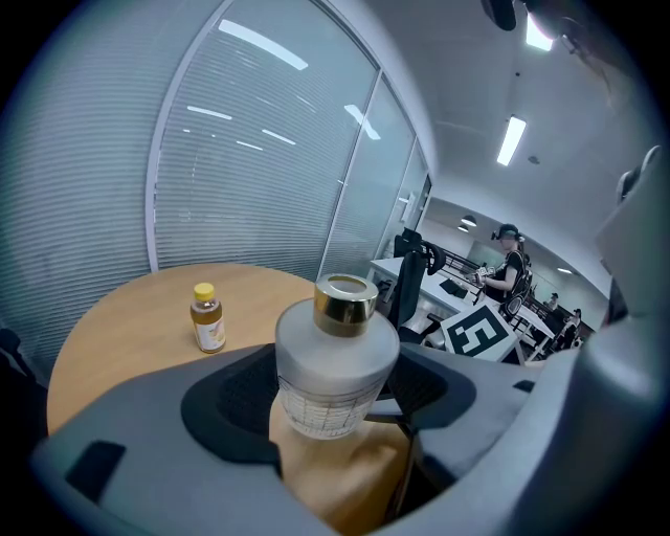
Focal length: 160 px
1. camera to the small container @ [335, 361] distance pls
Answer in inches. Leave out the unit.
2.3
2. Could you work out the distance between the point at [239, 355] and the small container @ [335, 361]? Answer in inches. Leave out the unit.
1.8
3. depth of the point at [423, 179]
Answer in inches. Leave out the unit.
99.6
